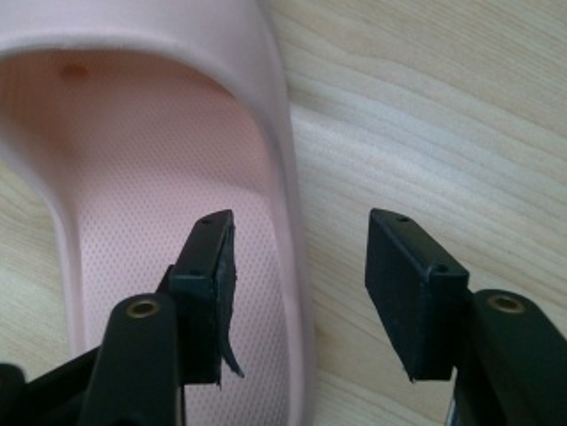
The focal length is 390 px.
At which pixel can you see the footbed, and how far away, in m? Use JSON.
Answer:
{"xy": [153, 151], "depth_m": 0.148}

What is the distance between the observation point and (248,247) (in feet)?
0.45

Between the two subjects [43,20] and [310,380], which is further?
[310,380]

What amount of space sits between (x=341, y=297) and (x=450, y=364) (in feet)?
0.29

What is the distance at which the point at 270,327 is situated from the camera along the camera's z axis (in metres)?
0.13

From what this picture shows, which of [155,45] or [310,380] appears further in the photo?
[310,380]

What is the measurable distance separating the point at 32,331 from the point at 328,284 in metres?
0.12

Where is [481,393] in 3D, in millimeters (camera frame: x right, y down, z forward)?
(33, 30, 66)

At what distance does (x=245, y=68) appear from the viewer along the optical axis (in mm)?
110

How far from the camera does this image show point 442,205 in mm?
173

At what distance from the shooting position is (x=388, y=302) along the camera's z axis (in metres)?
0.09

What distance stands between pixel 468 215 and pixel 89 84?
0.560 feet

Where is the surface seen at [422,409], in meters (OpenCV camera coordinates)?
(0.057, 0.080, 0.158)

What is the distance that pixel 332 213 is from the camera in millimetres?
170

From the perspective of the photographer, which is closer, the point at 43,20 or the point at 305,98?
the point at 43,20

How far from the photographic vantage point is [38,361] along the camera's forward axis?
153 millimetres

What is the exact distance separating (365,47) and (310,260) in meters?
0.10

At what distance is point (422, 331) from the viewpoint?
0.245 feet
